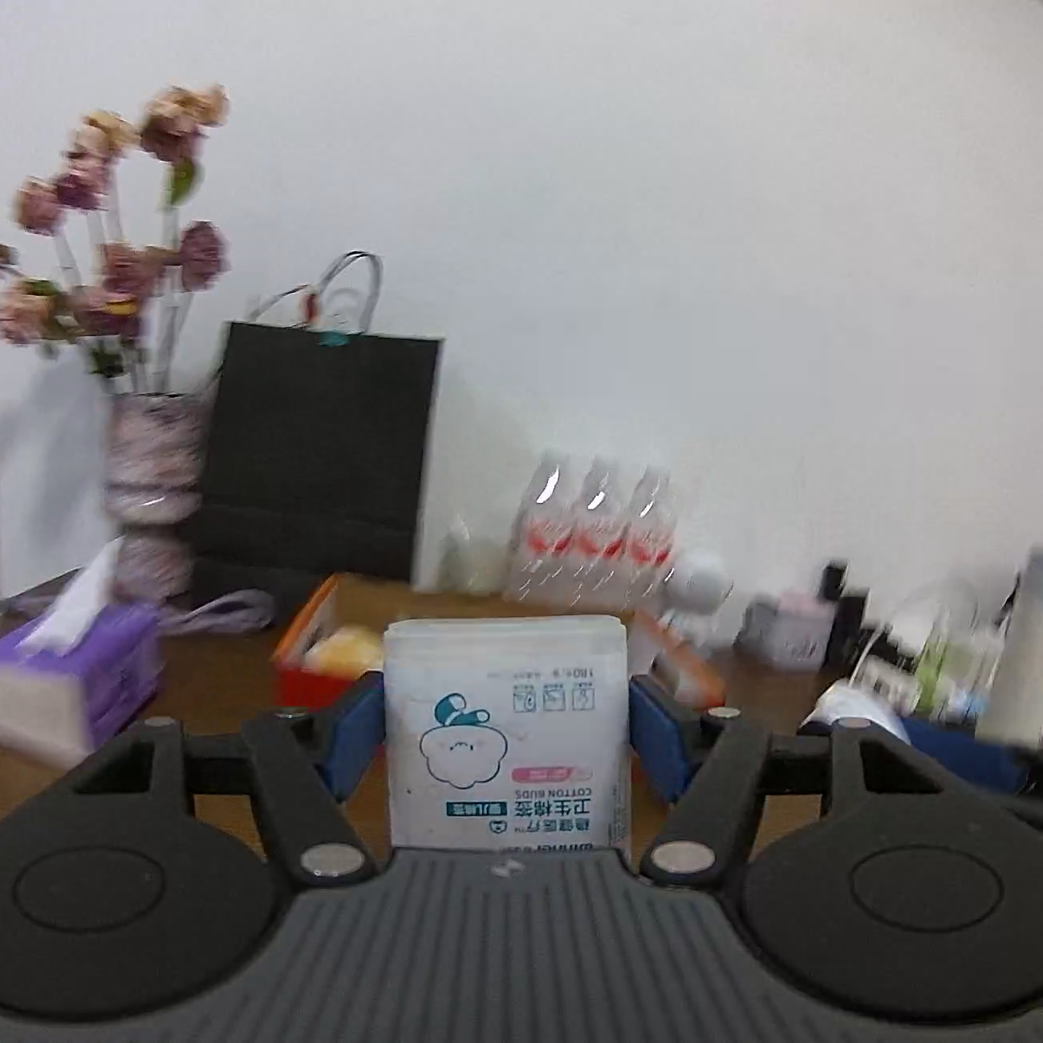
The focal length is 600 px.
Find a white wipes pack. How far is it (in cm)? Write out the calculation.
Position in the image: (505, 715)
Opposite edges: (387, 738), (627, 734)
Apparent span = sqrt((627 - 387)^2 + (738 - 734)^2) = 240 px
Real span ≈ 5.5 cm
Distance = focal length * real span / apparent span = 600 * 5.5 / 240 = 13.8 cm
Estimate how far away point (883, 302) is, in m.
0.721
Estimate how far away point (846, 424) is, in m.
0.749
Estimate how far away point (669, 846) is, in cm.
6.2
